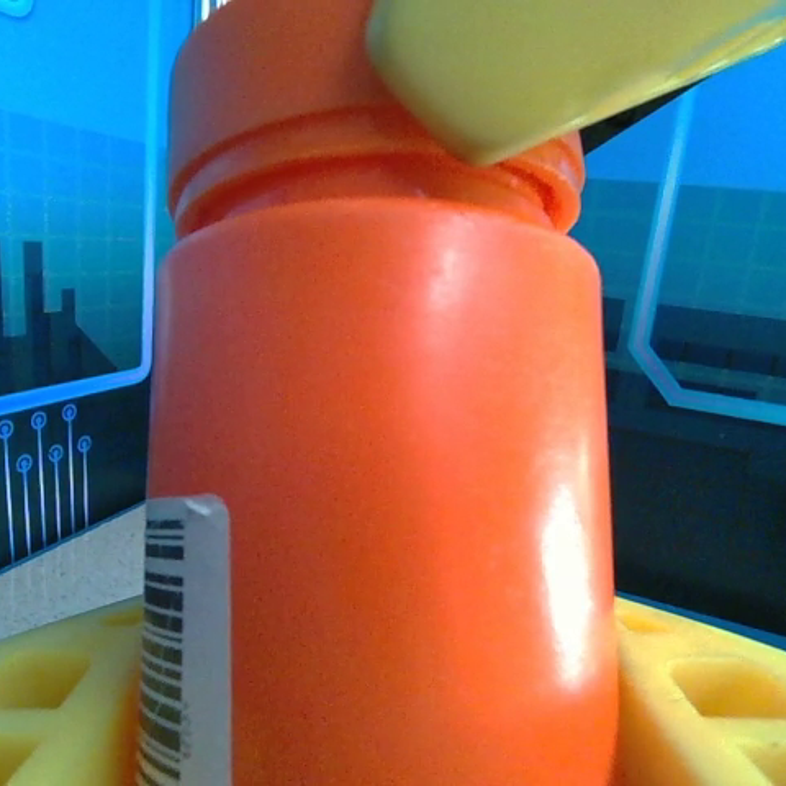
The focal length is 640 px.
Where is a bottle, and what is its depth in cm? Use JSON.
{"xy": [380, 361], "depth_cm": 5.1}
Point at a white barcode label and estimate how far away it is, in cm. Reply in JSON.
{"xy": [184, 740], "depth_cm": 5.5}
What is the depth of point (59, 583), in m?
0.571
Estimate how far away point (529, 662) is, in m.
0.052
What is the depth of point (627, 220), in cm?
60.7
